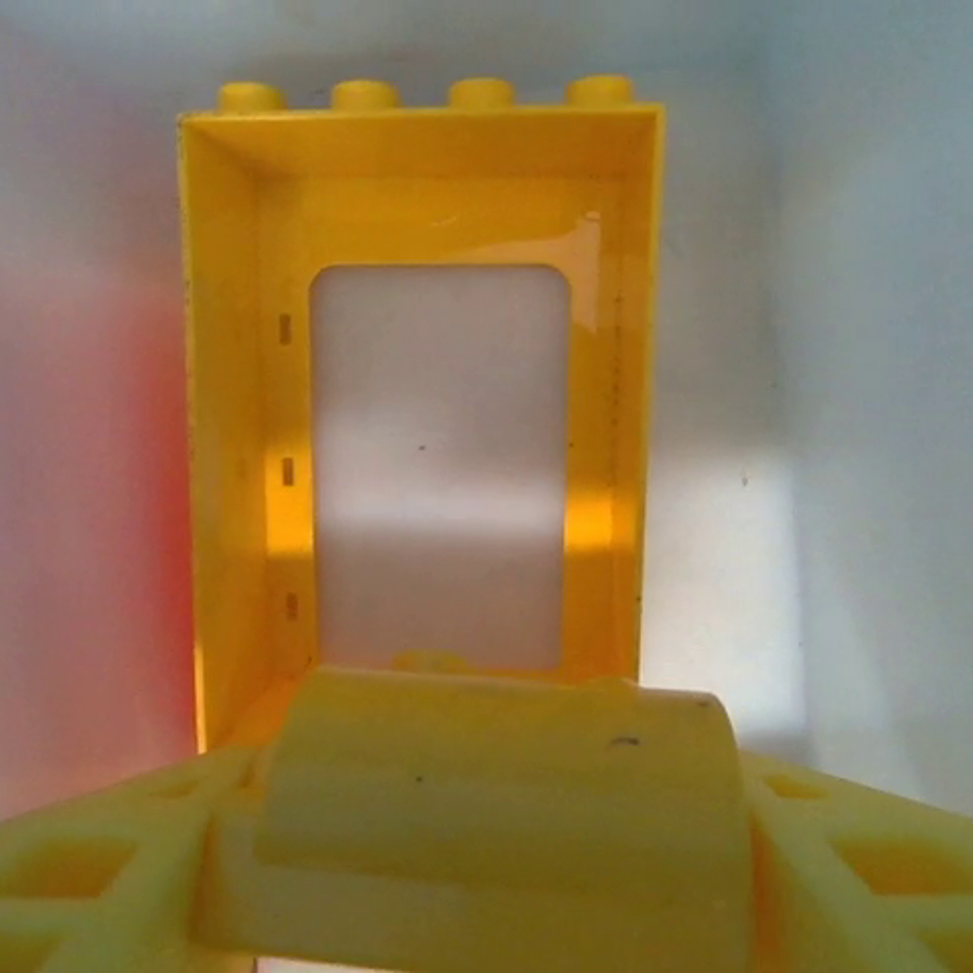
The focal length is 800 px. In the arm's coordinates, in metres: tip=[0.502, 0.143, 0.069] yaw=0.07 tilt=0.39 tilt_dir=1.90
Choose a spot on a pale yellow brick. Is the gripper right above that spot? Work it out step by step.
Pale yellow brick: pixel (497, 781)
Going straight down, the gripper lands at: (481, 789)
Offset right in the image ≈ 0.004 m
Offset up in the image ≈ 0.011 m
Image right, in the arm's axes = (cos(yaw), sin(yaw)) = (cos(0.07), sin(0.07)) = (0.998, 0.070)
Image up, in the arm's axes = (-sin(yaw), cos(yaw)) = (-0.070, 0.998)
Move = offset right × image right + offset up × image up = 0.004 × (0.998, 0.070) + 0.011 × (-0.070, 0.998) = (0.003, 0.011) m
Target = tip + move = (0.502, 0.143) + (0.003, 0.011) = (0.505, 0.154) m
Distance to move = √(0.003² + 0.011²) = 0.011 m
Lined up (within 0.02 m)? 0.011 < 0.02, so yes
